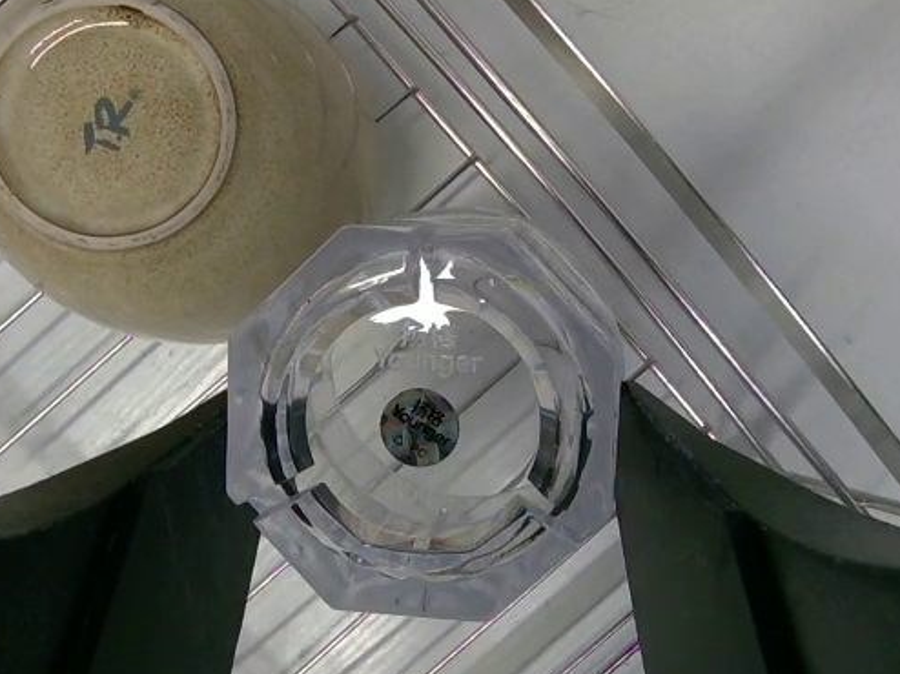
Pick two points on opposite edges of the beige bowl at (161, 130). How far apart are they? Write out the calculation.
Actual size ≈ 10.0 cm
Edges: (10, 259), (299, 15)
Apparent size = √((299 - 10)² + (259 - 15)²) = 378 px
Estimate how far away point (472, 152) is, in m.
0.256
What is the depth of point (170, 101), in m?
0.166
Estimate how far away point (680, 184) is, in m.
0.261
